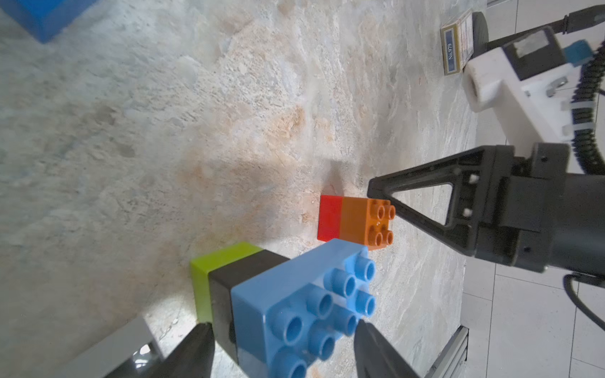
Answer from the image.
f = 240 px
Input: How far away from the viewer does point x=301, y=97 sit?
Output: Its depth is about 0.151 metres.
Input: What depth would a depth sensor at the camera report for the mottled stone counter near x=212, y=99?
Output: Close to 0.108 metres.
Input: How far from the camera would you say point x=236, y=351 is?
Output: I'd say 0.082 metres.
